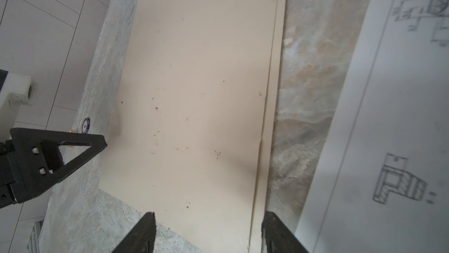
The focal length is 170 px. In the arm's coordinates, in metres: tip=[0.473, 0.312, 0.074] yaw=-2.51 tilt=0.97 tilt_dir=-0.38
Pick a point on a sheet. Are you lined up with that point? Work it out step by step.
Sheet: at (379, 209)
Spot straight below the gripper: (246, 208)
Offset right in the image: about 0.079 m
Offset up in the image: about 0.006 m
Image right, in the arm's axes = (cos(yaw), sin(yaw)) = (cos(-2.51), sin(-2.51)) = (-0.807, -0.590)
Image up, in the arm's axes = (-sin(yaw), cos(yaw)) = (0.590, -0.807)
Move = offset right * image right + offset up * image up = 0.079 * (-0.807, -0.590) + 0.006 * (0.590, -0.807) = (-0.060, -0.051) m
Target = tip + move = (0.473, 0.312) + (-0.060, -0.051) = (0.413, 0.261) m
Length of the move = sqrt((-0.060)^2 + (-0.051)^2) = 0.079 m
Lined up (within 0.02 m)? 0.079 >= 0.02, so no
